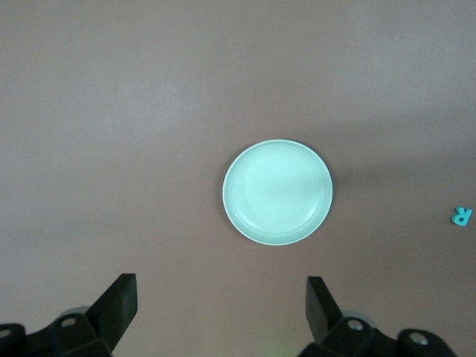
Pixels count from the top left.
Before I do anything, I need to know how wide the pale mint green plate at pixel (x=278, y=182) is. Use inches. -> 7.9 in.
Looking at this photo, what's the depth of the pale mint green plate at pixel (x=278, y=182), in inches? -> 21.4 in.
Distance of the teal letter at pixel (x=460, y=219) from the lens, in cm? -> 55.5 cm.
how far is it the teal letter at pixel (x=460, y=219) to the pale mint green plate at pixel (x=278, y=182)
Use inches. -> 14.3 in.
